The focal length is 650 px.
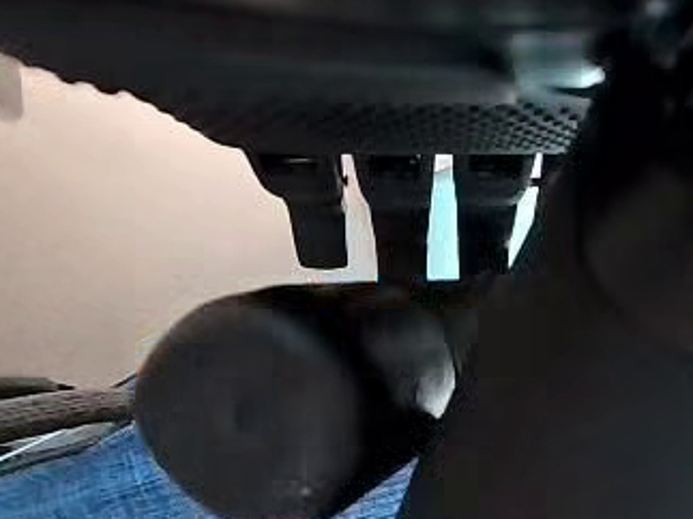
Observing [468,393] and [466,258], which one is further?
[466,258]

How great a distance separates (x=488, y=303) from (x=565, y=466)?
1.5cm

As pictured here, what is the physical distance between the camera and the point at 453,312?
0.08 m

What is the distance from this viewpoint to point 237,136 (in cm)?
7.6

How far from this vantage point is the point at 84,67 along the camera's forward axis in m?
0.06

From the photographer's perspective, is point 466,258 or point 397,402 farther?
point 466,258

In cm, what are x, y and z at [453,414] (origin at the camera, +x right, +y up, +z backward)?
(0.9, -1.3, -5.2)

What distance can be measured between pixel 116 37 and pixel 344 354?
0.098 ft

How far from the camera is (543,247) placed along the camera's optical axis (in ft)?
0.15

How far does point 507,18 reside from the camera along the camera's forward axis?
49 millimetres

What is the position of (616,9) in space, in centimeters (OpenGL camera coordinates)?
(1.9, 1.8, -4.7)

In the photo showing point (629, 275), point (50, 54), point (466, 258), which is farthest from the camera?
point (466, 258)

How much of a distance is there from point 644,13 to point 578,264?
1.9 cm

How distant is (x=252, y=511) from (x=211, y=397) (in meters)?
0.01

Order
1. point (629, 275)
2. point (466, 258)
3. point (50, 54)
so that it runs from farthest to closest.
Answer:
point (466, 258), point (50, 54), point (629, 275)

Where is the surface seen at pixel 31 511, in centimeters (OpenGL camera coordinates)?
(-13.3, -10.7, -28.3)

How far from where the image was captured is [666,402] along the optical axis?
4.0cm

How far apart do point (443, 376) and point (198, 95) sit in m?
0.04

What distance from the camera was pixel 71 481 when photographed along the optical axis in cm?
27.4

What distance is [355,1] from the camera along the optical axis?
0.165ft

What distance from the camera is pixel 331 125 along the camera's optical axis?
0.07 meters
